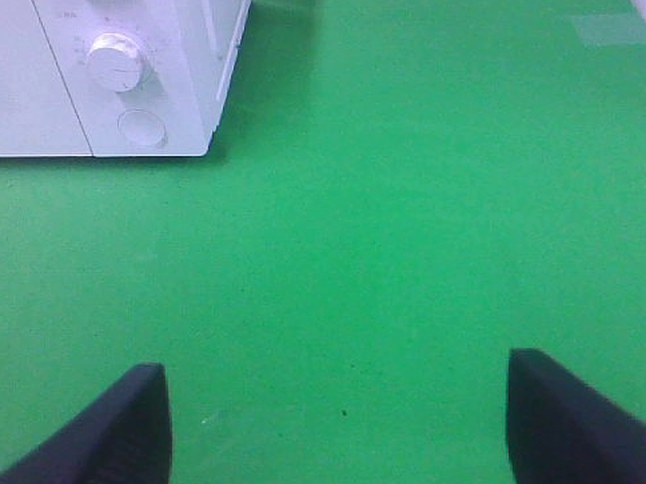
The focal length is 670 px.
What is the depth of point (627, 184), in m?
0.514
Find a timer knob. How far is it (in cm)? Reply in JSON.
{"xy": [116, 64], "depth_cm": 45.1}
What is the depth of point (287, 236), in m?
0.487
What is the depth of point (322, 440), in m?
0.376
